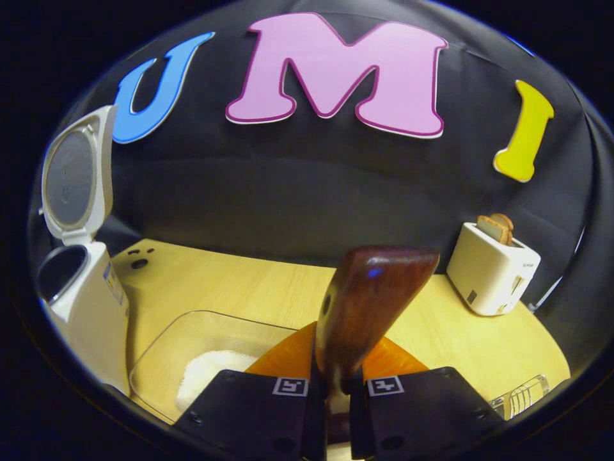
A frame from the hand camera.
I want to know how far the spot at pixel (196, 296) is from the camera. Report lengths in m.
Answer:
approximately 0.340 metres
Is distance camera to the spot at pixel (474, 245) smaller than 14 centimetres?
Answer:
no
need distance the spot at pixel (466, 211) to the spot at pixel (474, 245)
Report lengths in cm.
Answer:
approximately 8.6 centimetres
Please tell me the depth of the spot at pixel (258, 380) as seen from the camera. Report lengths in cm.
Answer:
approximately 6.1 centimetres
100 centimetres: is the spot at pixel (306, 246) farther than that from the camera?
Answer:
no
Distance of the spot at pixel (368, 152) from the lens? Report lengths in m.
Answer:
approximately 0.304 metres
